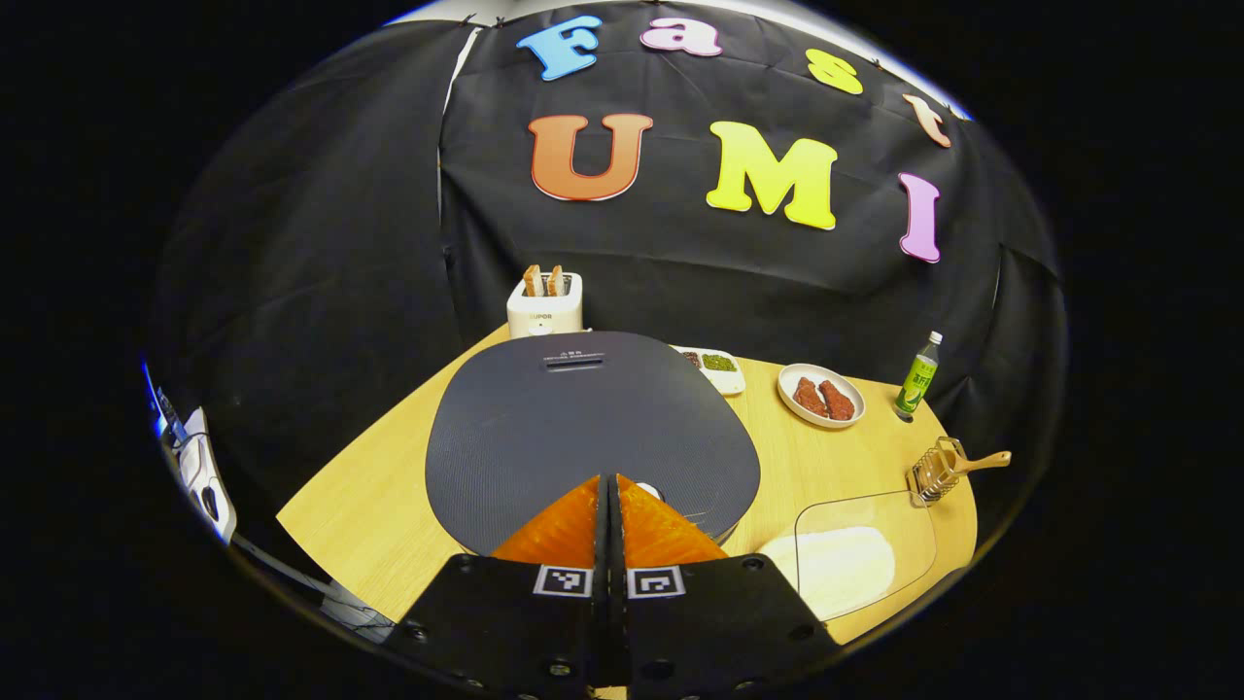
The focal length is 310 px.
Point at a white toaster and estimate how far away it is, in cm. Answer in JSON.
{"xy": [545, 303], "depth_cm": 47.5}
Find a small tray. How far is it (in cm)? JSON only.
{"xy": [713, 367], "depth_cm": 61.5}
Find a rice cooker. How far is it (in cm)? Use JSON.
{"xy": [584, 428], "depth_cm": 18.2}
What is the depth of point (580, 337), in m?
0.27
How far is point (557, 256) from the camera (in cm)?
76.0
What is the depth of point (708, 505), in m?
0.14
